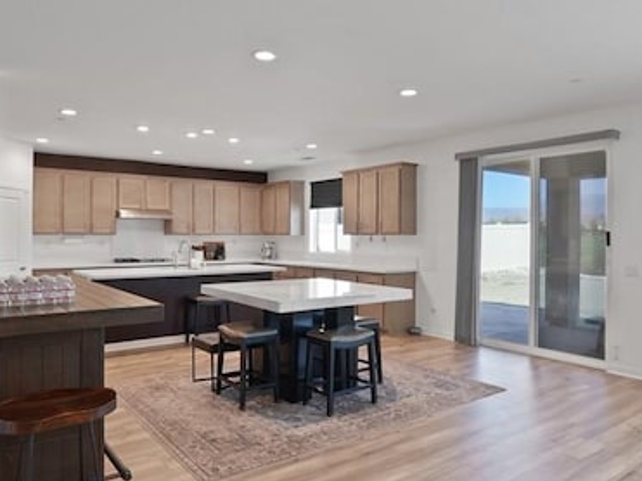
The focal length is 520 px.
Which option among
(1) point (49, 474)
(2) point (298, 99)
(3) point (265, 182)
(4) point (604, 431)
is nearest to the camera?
(1) point (49, 474)

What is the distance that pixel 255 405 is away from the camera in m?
4.02

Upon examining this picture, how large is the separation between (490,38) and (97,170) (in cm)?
671

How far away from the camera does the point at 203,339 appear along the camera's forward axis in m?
4.31

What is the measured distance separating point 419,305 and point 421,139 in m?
2.20

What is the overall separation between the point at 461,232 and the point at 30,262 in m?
6.01

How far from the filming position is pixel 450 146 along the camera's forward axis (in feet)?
21.8

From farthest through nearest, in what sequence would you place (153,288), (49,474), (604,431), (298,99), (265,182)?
(265,182) → (153,288) → (298,99) → (604,431) → (49,474)

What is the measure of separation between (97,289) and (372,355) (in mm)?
2225

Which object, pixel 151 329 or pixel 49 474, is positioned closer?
pixel 49 474

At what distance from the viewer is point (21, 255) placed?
24.1ft

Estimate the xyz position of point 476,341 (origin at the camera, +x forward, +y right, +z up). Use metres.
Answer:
(6.26, 1.86, -1.21)

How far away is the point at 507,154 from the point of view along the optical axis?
19.7 feet

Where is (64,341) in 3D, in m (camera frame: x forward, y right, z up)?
(2.25, -1.10, -0.44)

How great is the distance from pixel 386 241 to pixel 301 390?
3816 mm

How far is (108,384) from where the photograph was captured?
4571 mm

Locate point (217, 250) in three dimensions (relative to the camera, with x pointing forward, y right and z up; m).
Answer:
(9.43, -1.87, -0.18)

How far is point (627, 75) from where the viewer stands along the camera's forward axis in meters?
4.14

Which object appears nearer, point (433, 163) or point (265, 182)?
point (433, 163)

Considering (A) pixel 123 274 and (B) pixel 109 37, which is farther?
(A) pixel 123 274

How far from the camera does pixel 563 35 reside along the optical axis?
334 cm

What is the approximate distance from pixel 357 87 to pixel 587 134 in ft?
7.98

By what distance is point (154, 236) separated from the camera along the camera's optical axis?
9.05 metres
